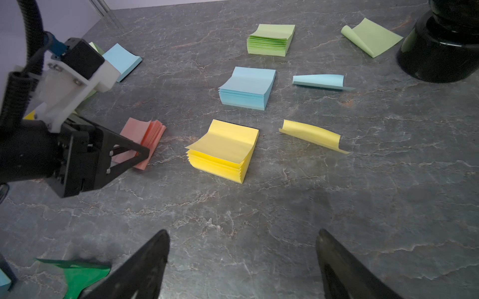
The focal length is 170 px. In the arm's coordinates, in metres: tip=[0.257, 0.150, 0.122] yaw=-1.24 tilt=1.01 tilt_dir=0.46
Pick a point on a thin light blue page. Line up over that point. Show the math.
Thin light blue page: pixel (326, 81)
Where the gripper would land: (261, 246)
Error right in the image ≈ 0.115 m
Error up in the image ≈ 0.210 m
Image right, in the arm's axes = (cos(yaw), sin(yaw)) = (cos(-1.24), sin(-1.24)) = (0.325, -0.946)
Image up, in the arm's axes = (-sin(yaw), cos(yaw)) = (0.946, 0.325)
Move = error right × image right + error up × image up = 0.115 × (0.325, -0.946) + 0.210 × (0.946, 0.325) = (0.236, -0.041) m
Target = tip + move = (0.257, 0.150) + (0.236, -0.041) = (0.493, 0.109) m
Distance to move = √(0.236² + (-0.041)²) = 0.240 m
Lined up before moving (within 0.02 m)? 0.240 ≥ 0.02, so no
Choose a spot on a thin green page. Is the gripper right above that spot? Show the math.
Thin green page: pixel (370, 35)
Where the gripper would land: (261, 246)
Error right in the image ≈ 0.209 m
Error up in the image ≈ 0.300 m
Image right, in the arm's axes = (cos(yaw), sin(yaw)) = (cos(-1.24), sin(-1.24)) = (0.325, -0.946)
Image up, in the arm's axes = (-sin(yaw), cos(yaw)) = (0.946, 0.325)
Move = error right × image right + error up × image up = 0.209 × (0.325, -0.946) + 0.300 × (0.946, 0.325) = (0.352, -0.100) m
Target = tip + move = (0.257, 0.150) + (0.352, -0.100) = (0.609, 0.050) m
Distance to move = √(0.352² + (-0.100)²) = 0.366 m
Lined up (within 0.02 m)? 0.366 ≥ 0.02, so no
